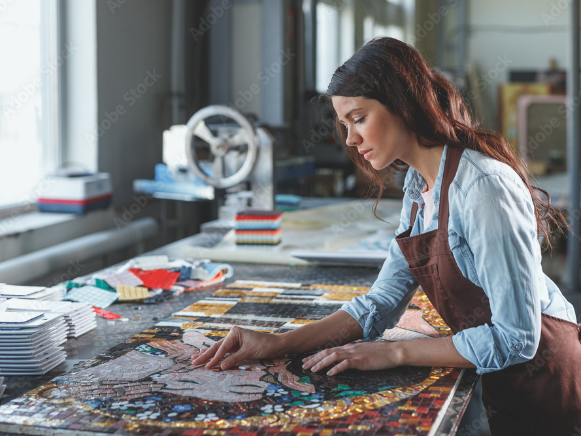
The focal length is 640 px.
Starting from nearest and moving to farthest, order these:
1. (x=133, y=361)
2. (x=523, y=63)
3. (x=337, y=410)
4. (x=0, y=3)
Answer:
(x=337, y=410) → (x=133, y=361) → (x=0, y=3) → (x=523, y=63)

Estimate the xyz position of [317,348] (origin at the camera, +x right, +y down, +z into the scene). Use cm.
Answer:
(6, 28, 136)

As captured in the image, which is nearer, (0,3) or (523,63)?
(0,3)

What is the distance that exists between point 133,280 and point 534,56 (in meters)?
8.52

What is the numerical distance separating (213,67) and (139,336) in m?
3.47

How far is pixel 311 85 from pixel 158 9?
74.2 inches

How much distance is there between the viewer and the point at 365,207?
3.23m

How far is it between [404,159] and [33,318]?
2.64ft

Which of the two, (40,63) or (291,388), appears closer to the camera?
(291,388)

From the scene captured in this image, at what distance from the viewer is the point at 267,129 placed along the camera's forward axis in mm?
2745

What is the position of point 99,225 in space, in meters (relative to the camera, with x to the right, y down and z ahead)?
(-1.05, 0.04, 3.49)

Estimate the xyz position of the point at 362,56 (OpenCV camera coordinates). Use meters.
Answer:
(0.14, -0.31, 1.24)

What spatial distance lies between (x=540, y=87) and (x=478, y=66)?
3.98 feet

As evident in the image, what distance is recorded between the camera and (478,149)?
47.9 inches

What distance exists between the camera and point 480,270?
3.68ft

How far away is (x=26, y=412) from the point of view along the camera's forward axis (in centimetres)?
106

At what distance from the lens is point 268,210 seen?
2.63 meters

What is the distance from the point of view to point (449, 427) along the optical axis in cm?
101

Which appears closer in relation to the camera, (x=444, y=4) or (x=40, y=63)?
(x=40, y=63)

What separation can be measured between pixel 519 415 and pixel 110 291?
114 centimetres

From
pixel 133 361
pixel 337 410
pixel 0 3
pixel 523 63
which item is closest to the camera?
pixel 337 410

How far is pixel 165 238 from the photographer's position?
13.4 feet

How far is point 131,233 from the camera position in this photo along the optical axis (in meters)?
3.58
